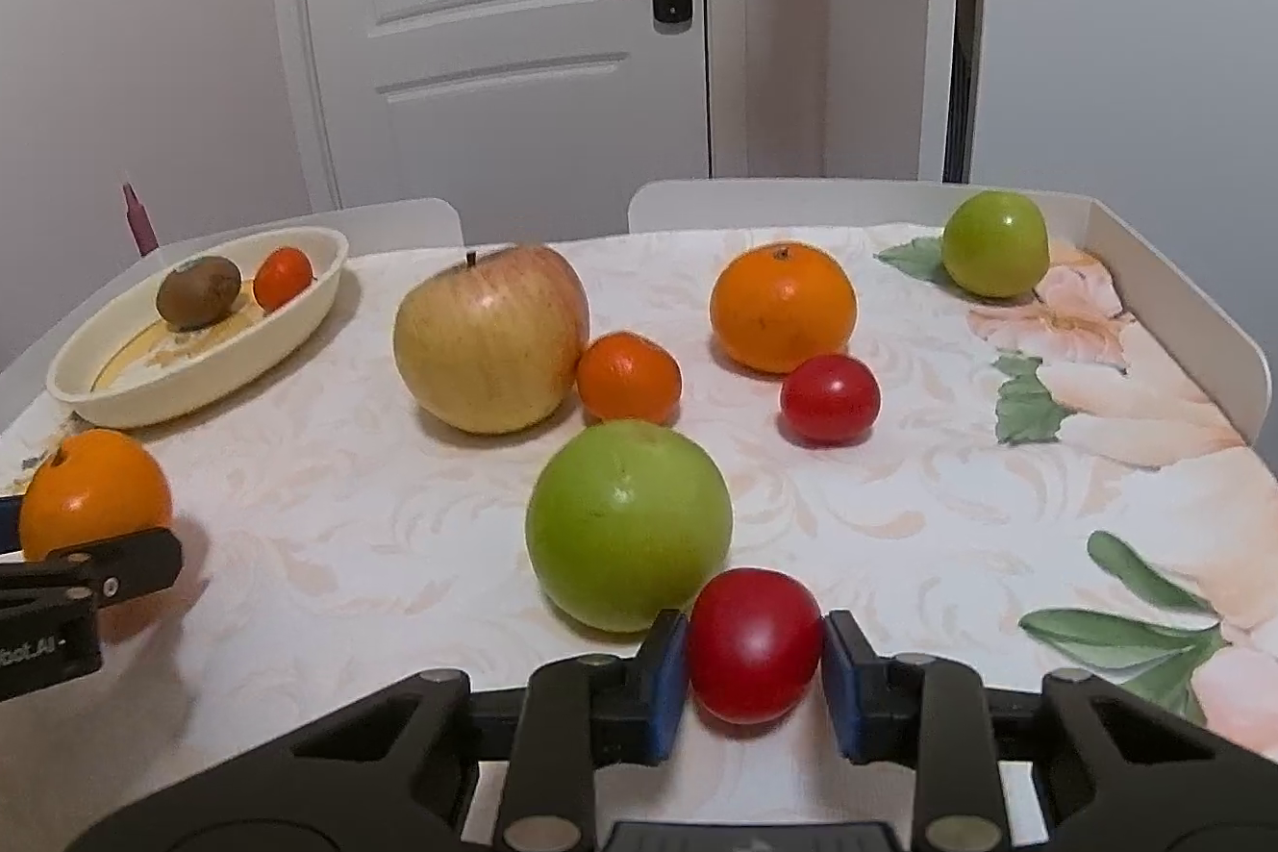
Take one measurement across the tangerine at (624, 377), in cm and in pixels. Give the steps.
Actual span ≈ 3.6 cm
Endpoints: (576, 375), (681, 380)
Apparent span = sqrt((681 - 576)^2 + (380 - 375)^2) = 105 px
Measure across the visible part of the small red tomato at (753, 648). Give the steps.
Actual span ≈ 3.2 cm
Endpoints: (743, 727), (764, 569)
Apparent span = sqrt((764 - 743)^2 + (727 - 569)^2) = 159 px
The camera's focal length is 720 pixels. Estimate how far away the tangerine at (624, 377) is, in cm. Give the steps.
Distance = focal length * actual span / apparent span = 720 * 3.6 / 105 = 24.7 cm
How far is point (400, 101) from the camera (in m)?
1.08
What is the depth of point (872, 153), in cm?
62.2
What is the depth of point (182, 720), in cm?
14.5
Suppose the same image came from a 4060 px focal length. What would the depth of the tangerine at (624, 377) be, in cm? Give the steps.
Distance = focal length * actual span / apparent span = 4060 * 3.6 / 105 = 139.2 cm
